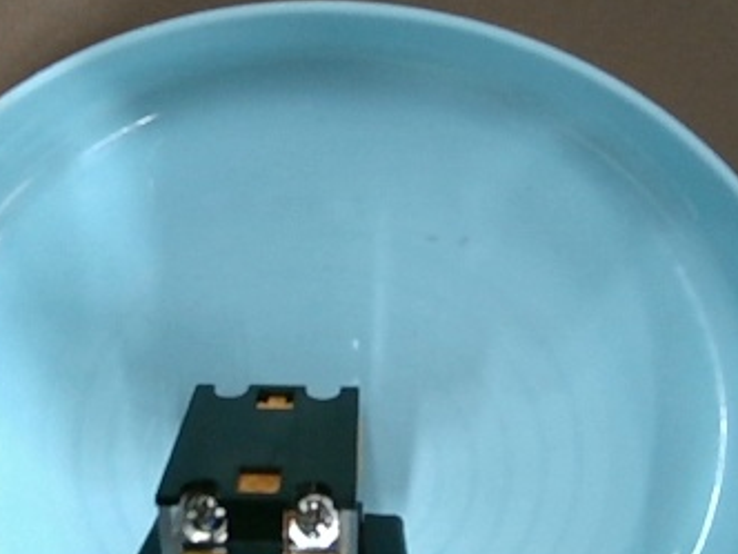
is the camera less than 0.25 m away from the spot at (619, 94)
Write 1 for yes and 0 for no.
1
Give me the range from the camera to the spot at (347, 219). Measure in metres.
about 0.149 m
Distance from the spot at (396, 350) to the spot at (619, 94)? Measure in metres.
about 0.059 m
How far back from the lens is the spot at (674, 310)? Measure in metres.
about 0.154 m
